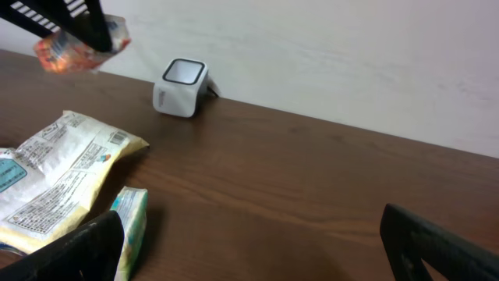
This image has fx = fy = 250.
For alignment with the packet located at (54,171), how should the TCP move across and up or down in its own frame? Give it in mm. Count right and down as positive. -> [-222, 82]
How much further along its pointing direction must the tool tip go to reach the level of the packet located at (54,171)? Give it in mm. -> 174
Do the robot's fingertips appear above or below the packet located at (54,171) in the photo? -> below
